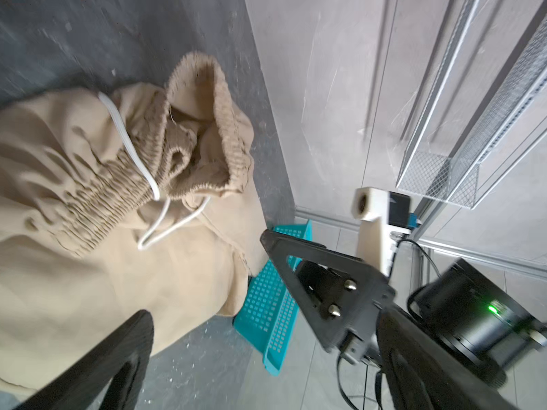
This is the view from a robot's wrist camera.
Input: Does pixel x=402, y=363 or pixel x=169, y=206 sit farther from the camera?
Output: pixel x=169, y=206
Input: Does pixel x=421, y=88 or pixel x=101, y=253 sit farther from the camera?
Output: pixel x=421, y=88
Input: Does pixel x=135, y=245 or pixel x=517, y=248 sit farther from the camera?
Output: pixel x=517, y=248
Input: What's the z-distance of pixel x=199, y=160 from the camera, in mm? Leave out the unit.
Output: 224
